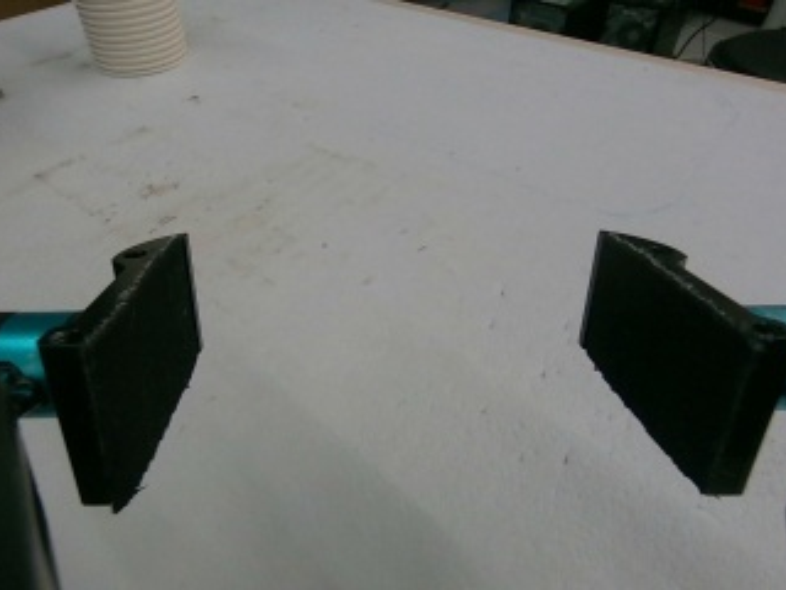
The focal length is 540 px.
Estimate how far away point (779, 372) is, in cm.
7.2
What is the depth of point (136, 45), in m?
0.39
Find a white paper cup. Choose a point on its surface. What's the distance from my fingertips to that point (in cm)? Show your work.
Where the fingertips would meet: at (390, 325), depth ≈ 11.2 cm
White paper cup: at (133, 28), depth ≈ 38.3 cm
Ahead = object depth - fingertip depth = 38.3 - 11.2 = 27.1 cm
Right of the fingertips ≈ -16.4 cm
Down from the fingertips ≈ -19.9 cm
Distance = √(ahead² + right² + down²) = √(27.1² + (-16.4)² + (-19.9)²) = 37.4 cm
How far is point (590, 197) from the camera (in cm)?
26.6
